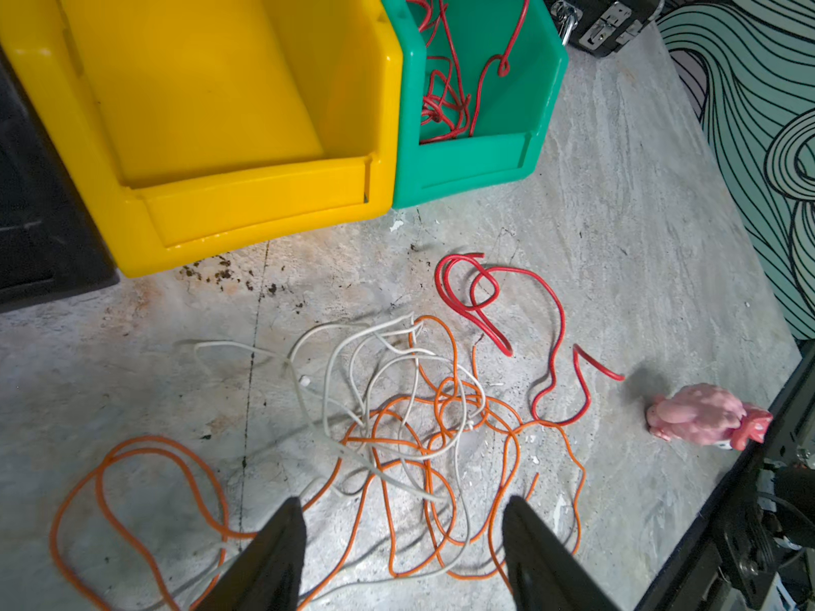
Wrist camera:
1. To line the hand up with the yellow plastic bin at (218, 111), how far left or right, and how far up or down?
9.4 cm to the left, 9.6 cm up
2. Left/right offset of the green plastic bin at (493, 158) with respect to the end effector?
5.9 cm to the right
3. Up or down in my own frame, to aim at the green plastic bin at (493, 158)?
up
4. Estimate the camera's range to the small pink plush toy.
23.8 cm
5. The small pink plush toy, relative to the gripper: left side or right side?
right
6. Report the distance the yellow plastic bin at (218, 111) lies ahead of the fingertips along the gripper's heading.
14.4 cm
